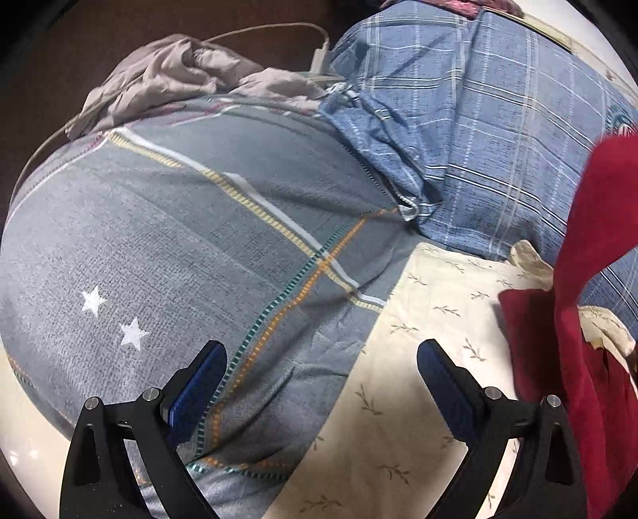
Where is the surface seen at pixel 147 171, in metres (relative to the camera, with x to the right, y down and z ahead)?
(-0.124, -0.070, 0.131)

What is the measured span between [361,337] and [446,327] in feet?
0.253

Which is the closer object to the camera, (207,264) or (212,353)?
(212,353)

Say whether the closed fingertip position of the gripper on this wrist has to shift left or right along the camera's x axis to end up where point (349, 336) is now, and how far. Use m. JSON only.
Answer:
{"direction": "right", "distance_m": 0.023}

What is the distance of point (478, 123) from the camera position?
254 mm

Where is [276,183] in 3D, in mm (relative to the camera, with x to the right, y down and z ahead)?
(-36, -69, 188)

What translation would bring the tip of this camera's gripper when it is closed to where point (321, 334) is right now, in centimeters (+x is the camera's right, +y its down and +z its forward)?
(0.0, 1.8, 6.4)

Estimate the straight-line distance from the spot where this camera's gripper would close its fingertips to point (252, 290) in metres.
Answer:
0.052

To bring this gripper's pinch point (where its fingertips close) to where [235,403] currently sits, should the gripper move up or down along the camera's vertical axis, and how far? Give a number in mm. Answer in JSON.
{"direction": "down", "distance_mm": 49}

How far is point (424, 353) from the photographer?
96 mm

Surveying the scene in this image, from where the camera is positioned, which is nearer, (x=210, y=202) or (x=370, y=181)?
(x=210, y=202)

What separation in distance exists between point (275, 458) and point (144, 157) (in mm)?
226

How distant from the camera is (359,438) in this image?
0.124 m

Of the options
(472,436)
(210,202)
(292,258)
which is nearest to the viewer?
(472,436)

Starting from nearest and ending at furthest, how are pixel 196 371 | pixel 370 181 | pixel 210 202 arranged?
pixel 196 371, pixel 210 202, pixel 370 181

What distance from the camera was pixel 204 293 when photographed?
12.8cm

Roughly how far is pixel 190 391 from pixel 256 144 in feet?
0.651

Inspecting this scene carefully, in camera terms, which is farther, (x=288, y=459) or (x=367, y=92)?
(x=367, y=92)

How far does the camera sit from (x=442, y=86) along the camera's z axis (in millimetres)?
243

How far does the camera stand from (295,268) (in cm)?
17.6

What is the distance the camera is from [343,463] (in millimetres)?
112

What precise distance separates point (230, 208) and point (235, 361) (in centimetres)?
10.1

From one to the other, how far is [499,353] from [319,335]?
0.536 feet

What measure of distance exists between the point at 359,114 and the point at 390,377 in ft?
0.992

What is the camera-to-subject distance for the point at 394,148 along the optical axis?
0.285 meters

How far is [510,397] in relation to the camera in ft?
0.442

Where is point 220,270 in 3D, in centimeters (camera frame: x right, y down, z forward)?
(-6.1, 0.0, 14.0)
